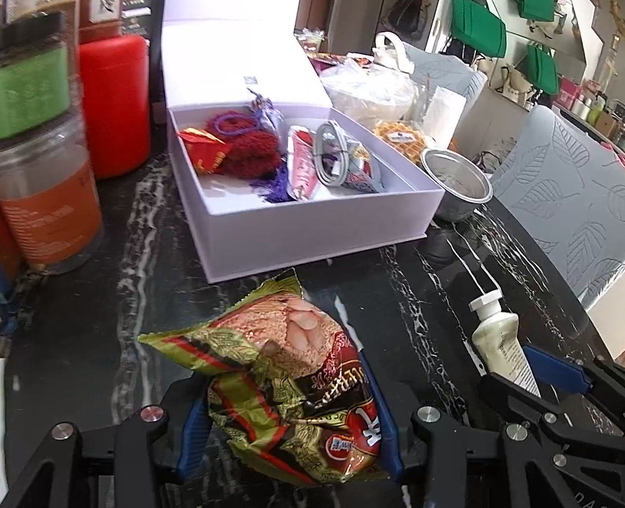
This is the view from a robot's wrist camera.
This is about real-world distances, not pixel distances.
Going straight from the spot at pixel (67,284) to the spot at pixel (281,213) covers 169 mm.
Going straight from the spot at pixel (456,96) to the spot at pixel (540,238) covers 369 mm.
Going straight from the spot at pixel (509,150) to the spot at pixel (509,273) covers 1991 mm.
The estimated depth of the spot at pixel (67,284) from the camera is 179 mm.
